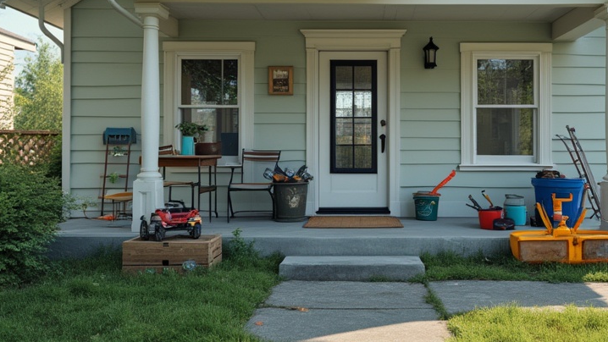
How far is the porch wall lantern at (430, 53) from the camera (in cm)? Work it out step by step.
Edge pixels: (430, 37), (431, 69)
True size ≈ 40.2 cm
Size in pixels = √((431 - 430)² + (69 - 37)²) = 32 px
Focal length ≈ 620 px
Depth = focal length · true size / size in pixels = 620 · 40.2 / 32 = 778.9 cm
